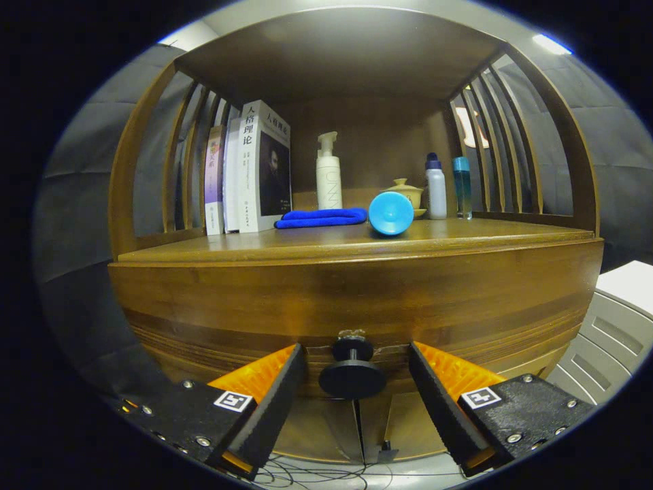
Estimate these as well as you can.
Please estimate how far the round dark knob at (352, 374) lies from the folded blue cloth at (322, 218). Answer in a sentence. Measured point to point, the round dark knob at (352, 374) and the folded blue cloth at (322, 218) are 26.4 centimetres apart.
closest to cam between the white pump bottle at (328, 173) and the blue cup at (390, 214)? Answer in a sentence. Depth-wise, of the white pump bottle at (328, 173) and the blue cup at (390, 214), the nearer is the blue cup.
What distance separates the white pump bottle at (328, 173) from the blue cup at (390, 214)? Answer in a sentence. Taking depth into account, the white pump bottle at (328, 173) and the blue cup at (390, 214) are 25.8 centimetres apart.
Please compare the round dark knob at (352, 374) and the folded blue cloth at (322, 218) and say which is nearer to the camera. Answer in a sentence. The nearer to the camera, of the round dark knob at (352, 374) and the folded blue cloth at (322, 218), is the round dark knob.
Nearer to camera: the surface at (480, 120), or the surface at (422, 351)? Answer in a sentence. Of the surface at (422, 351) and the surface at (480, 120), the one nearer the lens is the surface at (422, 351).
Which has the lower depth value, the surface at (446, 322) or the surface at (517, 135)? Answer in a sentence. The nearer to the camera, of the surface at (446, 322) and the surface at (517, 135), is the surface at (446, 322).
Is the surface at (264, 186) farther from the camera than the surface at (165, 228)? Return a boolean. True
